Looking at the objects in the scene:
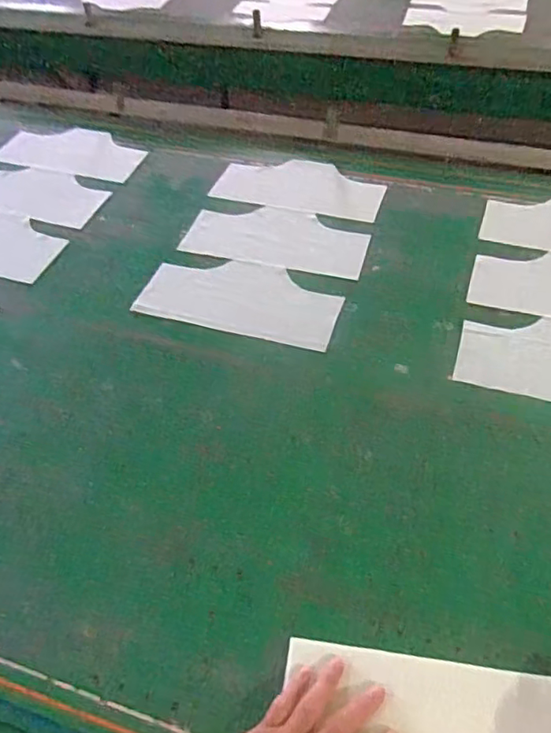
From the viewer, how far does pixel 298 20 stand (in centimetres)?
180.9

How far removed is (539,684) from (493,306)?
0.556m

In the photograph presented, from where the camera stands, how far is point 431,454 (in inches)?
28.73

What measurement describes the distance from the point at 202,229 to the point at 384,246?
342 mm

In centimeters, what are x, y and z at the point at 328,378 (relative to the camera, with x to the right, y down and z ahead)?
(7.6, 1.7, 82.4)

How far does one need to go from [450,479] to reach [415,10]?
1.662m

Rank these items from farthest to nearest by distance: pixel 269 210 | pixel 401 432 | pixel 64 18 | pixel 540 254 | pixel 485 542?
pixel 64 18 → pixel 269 210 → pixel 540 254 → pixel 401 432 → pixel 485 542

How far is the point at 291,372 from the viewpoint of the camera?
838mm

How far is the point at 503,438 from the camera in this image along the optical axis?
0.748 meters

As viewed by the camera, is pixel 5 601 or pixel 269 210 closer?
pixel 5 601

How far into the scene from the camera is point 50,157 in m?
1.253

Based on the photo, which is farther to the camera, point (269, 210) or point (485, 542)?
point (269, 210)

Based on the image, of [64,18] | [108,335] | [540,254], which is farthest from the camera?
[64,18]

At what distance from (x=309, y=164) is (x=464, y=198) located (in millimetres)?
331

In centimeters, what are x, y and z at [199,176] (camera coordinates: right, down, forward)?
(-17.0, -42.4, 129.7)

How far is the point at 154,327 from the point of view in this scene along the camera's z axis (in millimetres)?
926

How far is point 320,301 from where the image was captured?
93.2 cm

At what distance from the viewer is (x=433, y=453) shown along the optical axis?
0.731 meters

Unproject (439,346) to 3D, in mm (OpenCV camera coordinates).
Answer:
(244, -30, 849)

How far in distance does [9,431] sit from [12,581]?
0.721 feet

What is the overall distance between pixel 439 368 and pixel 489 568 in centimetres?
29.2

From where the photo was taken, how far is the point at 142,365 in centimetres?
86.3

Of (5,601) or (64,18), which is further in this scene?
(64,18)
